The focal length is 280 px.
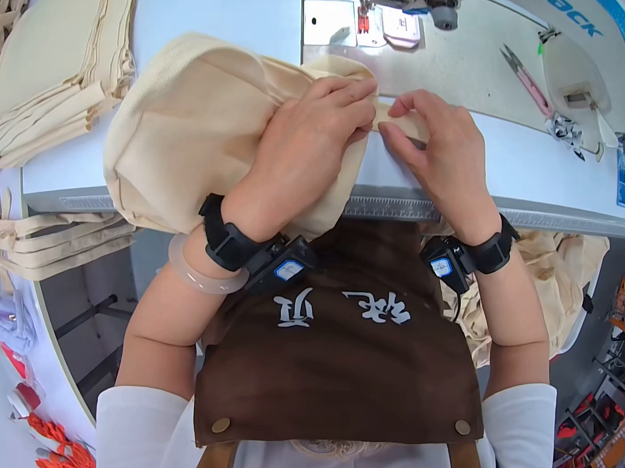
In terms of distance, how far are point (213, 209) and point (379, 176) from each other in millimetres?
158

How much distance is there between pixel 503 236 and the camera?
21.2 cm

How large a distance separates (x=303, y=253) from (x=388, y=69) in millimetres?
208

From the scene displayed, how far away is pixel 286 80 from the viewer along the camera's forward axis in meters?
0.218

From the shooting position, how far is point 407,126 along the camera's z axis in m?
0.239

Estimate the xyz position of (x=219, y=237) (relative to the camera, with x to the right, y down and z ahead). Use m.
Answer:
(-0.071, 0.003, 0.201)

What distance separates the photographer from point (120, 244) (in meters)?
0.556

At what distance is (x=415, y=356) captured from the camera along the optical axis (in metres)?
0.200

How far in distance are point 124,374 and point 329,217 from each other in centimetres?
26.4

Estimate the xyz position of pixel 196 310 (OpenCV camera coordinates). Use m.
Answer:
(-0.104, 0.070, 0.228)

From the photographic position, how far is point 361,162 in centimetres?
25.8

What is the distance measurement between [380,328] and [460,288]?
0.348ft

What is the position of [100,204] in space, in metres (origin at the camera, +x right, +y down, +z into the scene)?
(-0.283, -0.039, 0.288)

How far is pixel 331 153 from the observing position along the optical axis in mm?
192

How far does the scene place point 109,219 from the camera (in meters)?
0.484

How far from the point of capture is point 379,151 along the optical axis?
25.7cm

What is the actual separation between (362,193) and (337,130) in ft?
0.310

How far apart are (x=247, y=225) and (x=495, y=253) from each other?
8.66 inches
